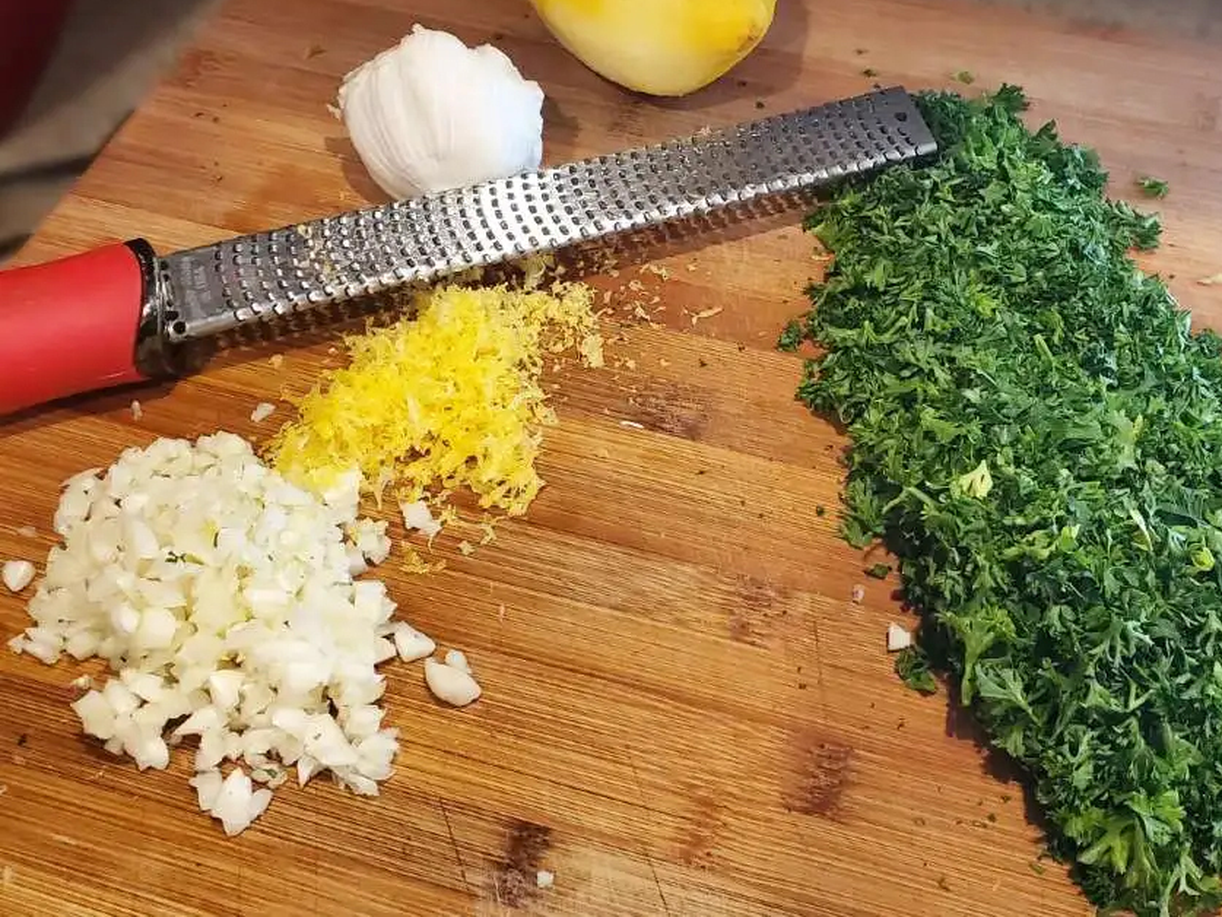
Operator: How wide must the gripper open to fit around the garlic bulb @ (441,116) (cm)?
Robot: 5.4
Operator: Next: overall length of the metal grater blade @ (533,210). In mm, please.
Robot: 203
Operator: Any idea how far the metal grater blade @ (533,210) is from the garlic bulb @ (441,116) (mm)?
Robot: 34
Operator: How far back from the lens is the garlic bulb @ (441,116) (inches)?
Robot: 18.7
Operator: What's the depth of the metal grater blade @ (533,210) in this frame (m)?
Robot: 0.478
